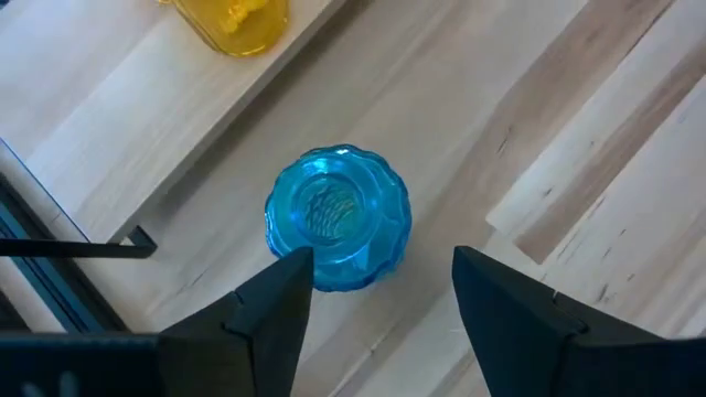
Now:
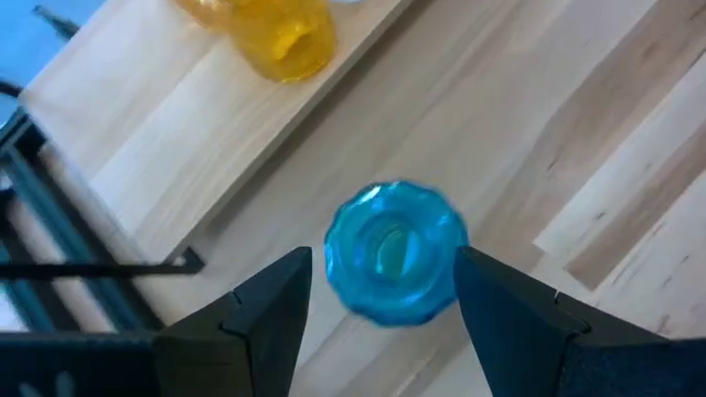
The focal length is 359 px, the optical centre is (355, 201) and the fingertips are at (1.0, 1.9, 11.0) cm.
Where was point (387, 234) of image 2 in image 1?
[326, 194]
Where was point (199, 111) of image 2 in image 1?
[148, 85]
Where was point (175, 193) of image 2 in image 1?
[121, 171]
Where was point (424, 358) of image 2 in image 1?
[380, 334]
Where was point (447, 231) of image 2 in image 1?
[388, 194]
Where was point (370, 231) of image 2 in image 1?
[307, 190]
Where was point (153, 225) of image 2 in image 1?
[97, 204]
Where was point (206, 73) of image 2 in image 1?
[157, 45]
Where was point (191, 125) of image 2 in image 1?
[138, 101]
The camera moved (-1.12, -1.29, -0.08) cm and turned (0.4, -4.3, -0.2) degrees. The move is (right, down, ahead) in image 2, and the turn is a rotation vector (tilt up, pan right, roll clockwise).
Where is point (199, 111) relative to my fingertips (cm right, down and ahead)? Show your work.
Match in image 1: (148, 85)
Lens distortion: small
Without the rotation = (148, 85) rotated by (-0.4, 4.3, 0.2) degrees = (183, 92)
Shift in y = 92 - 111 = -19 px
Pixels from centre = 92 - 201 = -109 px
Depth = (focal length × move down - pixels from centre × move ahead) / shift = (359 × (-1.29) - (-109) × (-0.08)) / (-19) = (-463.11 - 8.72) / (-19) = -471.83 / (-19) = 24.8 cm
Right of the camera = (x - centre x) × depth / focal length = (199 - 355) × 24.8 / 359 = -10.8 cm
Down from the camera = (y - centre y) × depth / focal length = (111 - 201) × 24.8 / 359 = -6.2 cm
Offset = (right, down, depth) - fingertips = (-10.8, -6.2, 24.8) - (1.0, 1.9, 11.0) = (-11.8, -8.1, 13.8) cm
Would the fingertips close on that exact spot? no
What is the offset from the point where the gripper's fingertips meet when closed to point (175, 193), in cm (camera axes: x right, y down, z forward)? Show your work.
Match in image 1: (121, 171)
Lens distortion: small
Without the rotation = (121, 171) rotated by (-0.4, 4.3, 0.2) degrees = (158, 174)
Shift in y = 174 - 193 = -19 px
Pixels from centre = 174 - 201 = -27 px
Depth = (focal length × move down - pixels from centre × move ahead) / shift = (359 × (-1.29) - (-27) × (-0.08)) / (-19) = (-463.11 - 2.16) / (-19) = -465.27 / (-19) = 24.5 cm
Right of the camera = (x - centre x) × depth / focal length = (175 - 355) × 24.5 / 359 = -12.3 cm
Down from the camera = (y - centre y) × depth / focal length = (193 - 201) × 24.5 / 359 = -0.5 cm
Offset = (right, down, depth) - fingertips = (-12.3, -0.5, 24.5) - (1.0, 1.9, 11.0) = (-13.3, -2.4, 13.5) cm
Would the fingertips close on that exact spot? no
